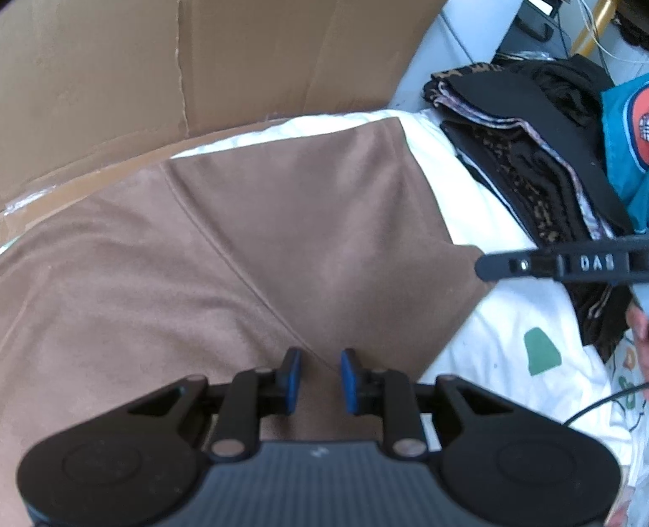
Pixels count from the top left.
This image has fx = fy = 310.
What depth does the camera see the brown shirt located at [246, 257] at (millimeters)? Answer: 178 mm
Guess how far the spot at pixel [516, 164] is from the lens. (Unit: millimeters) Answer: 227 mm
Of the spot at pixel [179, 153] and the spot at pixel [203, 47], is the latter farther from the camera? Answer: no
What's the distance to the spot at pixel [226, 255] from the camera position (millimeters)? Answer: 176 mm
